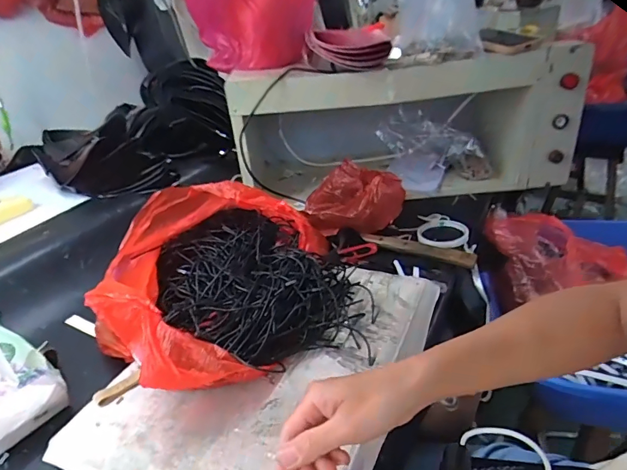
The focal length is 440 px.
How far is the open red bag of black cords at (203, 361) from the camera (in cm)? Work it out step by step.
Opposite edges: (116, 253), (325, 253)
Actual size ≈ 28.6 cm
Size in the image = 325 - 116 = 209 px
Distance = focal length · actual size / size in the image = 440 · 28.6 / 209 = 60.2 cm
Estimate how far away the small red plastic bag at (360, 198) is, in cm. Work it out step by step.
Opposite edges: (307, 198), (405, 197)
Actual size ≈ 18.4 cm
Size in the image = √((405 - 307)² + (198 - 197)²) = 98 px
Distance = focal length · actual size / size in the image = 440 · 18.4 / 98 = 82.6 cm
